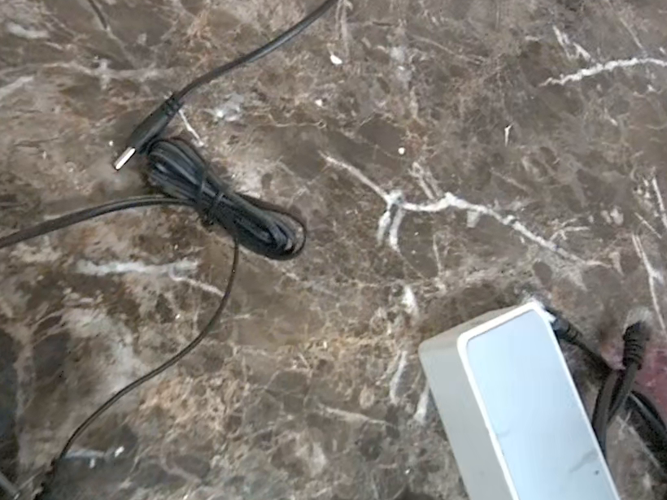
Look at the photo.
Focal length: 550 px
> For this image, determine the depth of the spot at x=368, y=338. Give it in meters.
It's 0.255 m away.
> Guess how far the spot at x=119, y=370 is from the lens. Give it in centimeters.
Close to 17.6 cm.
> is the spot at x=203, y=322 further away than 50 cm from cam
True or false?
False.
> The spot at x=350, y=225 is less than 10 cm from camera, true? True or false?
False.
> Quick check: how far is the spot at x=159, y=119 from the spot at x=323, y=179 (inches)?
It comes to 3.4 in.
